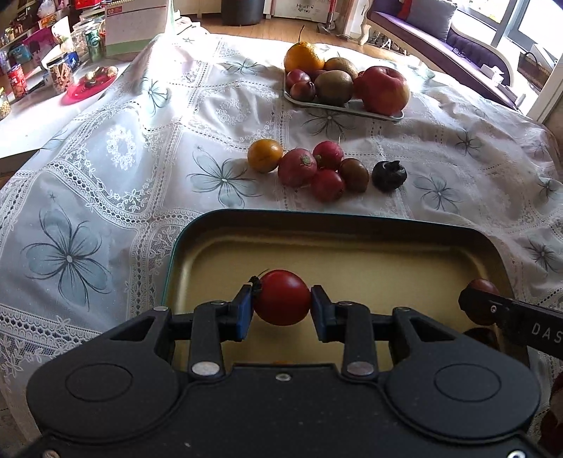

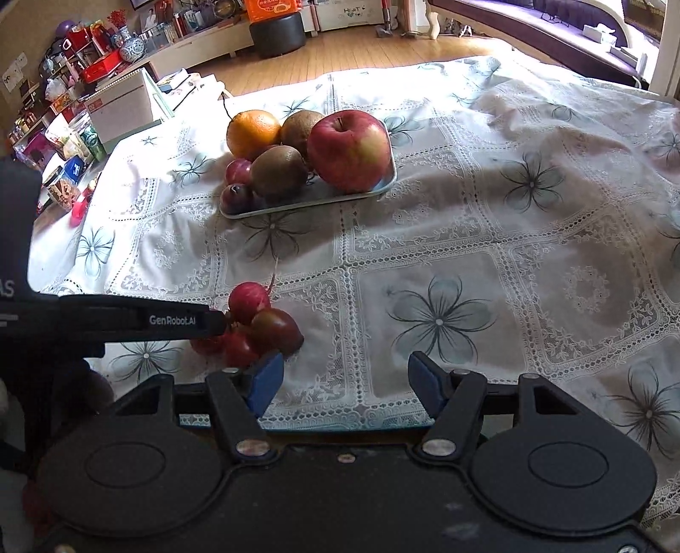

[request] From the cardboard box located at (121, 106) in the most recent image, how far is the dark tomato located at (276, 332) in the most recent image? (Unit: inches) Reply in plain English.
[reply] Just about 34.7 inches.
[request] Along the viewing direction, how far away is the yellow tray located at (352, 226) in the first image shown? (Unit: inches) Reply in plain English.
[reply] It's roughly 8.6 inches from the lens.
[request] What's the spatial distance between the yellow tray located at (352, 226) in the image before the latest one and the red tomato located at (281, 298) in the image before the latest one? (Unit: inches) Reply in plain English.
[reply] 4.2 inches
